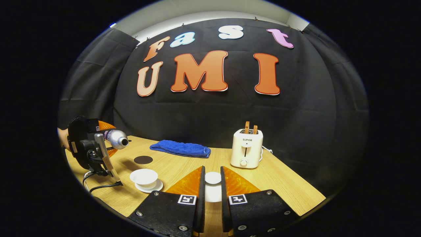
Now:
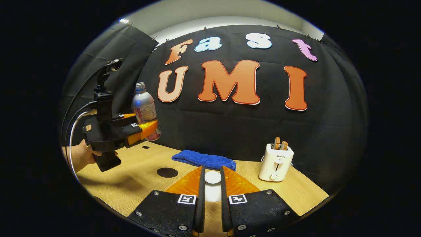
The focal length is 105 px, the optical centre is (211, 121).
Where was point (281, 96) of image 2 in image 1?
[250, 82]
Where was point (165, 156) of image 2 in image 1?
[144, 147]
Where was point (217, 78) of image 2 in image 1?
[188, 69]
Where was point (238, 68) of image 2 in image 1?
[207, 59]
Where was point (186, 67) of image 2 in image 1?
[161, 62]
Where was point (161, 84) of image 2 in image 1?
[139, 80]
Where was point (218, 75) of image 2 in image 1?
[189, 66]
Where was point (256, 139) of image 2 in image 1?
[228, 125]
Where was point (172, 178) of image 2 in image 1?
[147, 164]
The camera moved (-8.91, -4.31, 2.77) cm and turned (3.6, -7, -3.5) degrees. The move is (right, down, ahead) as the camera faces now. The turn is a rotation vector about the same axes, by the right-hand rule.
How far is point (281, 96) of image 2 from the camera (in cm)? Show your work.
Match in image 1: (250, 82)
Lens distortion: too large to triangulate
Depth by eye ≈ 45.4 cm
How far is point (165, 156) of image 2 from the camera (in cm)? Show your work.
Match in image 1: (144, 147)
Lens distortion: too large to triangulate
Depth by eye ≈ 56.2 cm
